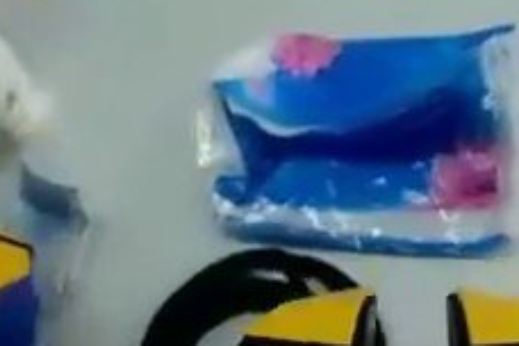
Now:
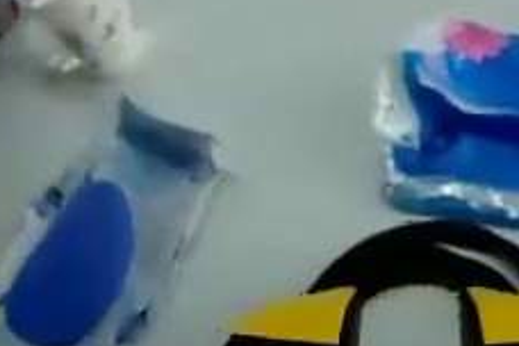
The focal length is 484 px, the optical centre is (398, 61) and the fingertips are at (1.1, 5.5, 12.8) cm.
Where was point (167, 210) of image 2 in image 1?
[52, 262]
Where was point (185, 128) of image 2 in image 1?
[58, 184]
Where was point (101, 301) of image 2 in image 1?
out of view
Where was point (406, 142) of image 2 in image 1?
[231, 172]
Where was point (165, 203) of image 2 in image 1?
[51, 256]
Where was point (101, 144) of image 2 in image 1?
[11, 207]
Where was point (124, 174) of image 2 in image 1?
[24, 232]
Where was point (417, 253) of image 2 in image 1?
[239, 284]
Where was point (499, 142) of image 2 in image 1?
[320, 160]
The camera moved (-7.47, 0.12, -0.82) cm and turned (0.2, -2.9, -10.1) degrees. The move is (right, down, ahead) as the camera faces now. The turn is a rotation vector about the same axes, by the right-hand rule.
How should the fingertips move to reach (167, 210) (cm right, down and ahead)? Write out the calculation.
In image 1: (52, 262)
Lens distortion: too large to triangulate
Estimated depth: about 21.4 cm
Right of the camera: about -11.6 cm
Down from the camera: about 7.5 cm
Offset = (right, down, depth) - fingertips = (-11.6, 7.5, 21.4) - (1.1, 5.5, 12.8) = (-12.7, 2.0, 8.6) cm
Between the fingers? no
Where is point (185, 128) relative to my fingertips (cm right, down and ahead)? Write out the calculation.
In image 1: (58, 184)
Lens distortion: too large to triangulate
Estimated depth: about 21.7 cm
Right of the camera: about -10.3 cm
Down from the camera: about 3.2 cm
Offset = (right, down, depth) - fingertips = (-10.3, 3.2, 21.7) - (1.1, 5.5, 12.8) = (-11.4, -2.3, 8.9) cm
Between the fingers? no
